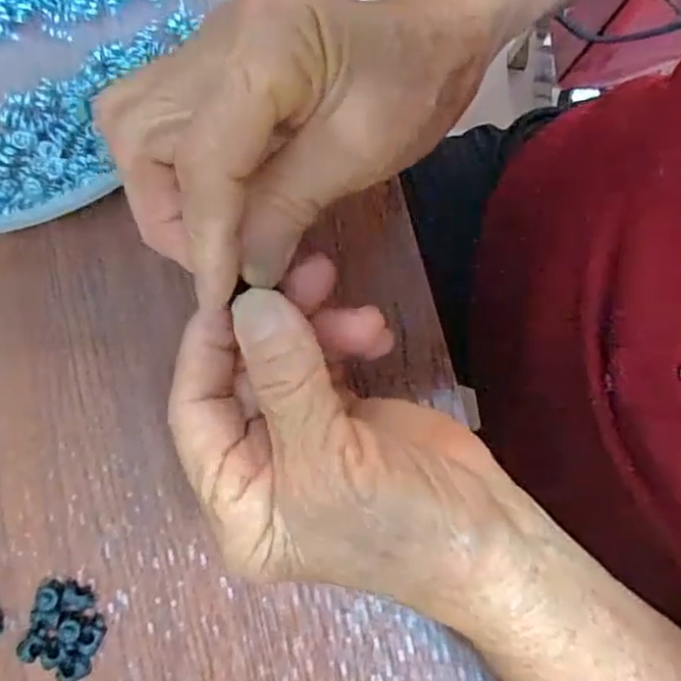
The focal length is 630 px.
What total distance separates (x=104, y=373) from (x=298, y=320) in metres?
0.130

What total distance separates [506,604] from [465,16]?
0.555 ft

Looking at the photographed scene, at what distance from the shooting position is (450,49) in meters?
0.175

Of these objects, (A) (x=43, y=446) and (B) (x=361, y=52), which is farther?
(A) (x=43, y=446)

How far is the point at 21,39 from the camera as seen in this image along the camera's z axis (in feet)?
0.916

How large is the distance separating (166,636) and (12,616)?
0.208 ft

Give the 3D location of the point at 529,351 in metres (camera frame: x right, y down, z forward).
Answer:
(0.096, 0.003, 0.343)

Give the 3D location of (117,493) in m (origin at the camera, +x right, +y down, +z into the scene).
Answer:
(-0.095, 0.064, 0.267)

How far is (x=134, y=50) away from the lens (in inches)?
10.88

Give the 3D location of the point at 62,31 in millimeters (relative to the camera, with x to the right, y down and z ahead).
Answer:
(-137, -153, 279)

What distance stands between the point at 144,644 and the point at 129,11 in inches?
11.23

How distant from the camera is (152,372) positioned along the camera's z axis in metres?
0.274

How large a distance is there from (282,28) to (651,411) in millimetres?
202

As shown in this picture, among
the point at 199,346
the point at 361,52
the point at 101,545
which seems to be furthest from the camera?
the point at 101,545

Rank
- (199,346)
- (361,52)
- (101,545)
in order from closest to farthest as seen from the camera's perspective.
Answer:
(361,52) → (199,346) → (101,545)

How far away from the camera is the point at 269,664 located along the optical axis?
10.35 inches

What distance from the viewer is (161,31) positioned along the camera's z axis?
27.9 cm

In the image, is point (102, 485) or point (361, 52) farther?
point (102, 485)

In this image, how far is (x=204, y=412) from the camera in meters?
0.190

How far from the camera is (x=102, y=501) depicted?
26.6cm

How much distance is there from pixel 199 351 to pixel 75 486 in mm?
117

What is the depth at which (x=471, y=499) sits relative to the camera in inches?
7.44

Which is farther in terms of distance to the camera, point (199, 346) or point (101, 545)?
point (101, 545)
